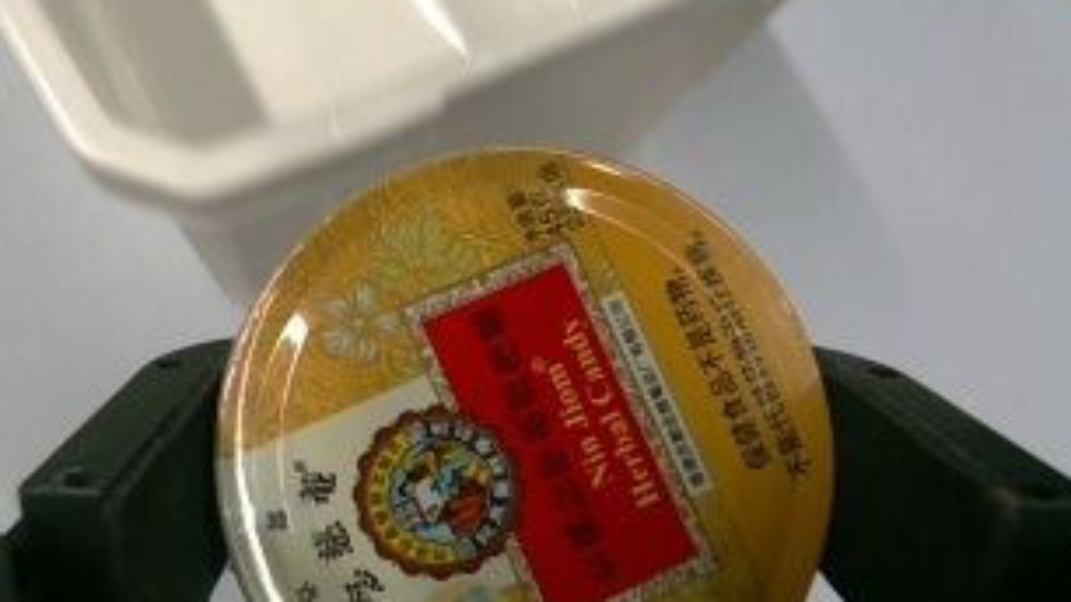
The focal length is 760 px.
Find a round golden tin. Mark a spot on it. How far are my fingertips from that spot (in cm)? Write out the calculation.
Where the fingertips would meet: pixel (496, 373), depth ≈ 11.2 cm
Round golden tin: pixel (526, 467), depth ≈ 7.9 cm
Forward = object depth − fingertip depth = 7.9 − 11.2 = -3.3 cm
Right of the fingertips ≈ 0.1 cm
Down from the fingertips ≈ 0.8 cm
Total distance = √(forward² + right² + down²) = √((-3.3)² + 0.1² + 0.8²) = 3.4 cm
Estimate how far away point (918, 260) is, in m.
0.281
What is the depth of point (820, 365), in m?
0.089
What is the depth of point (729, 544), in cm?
8.0
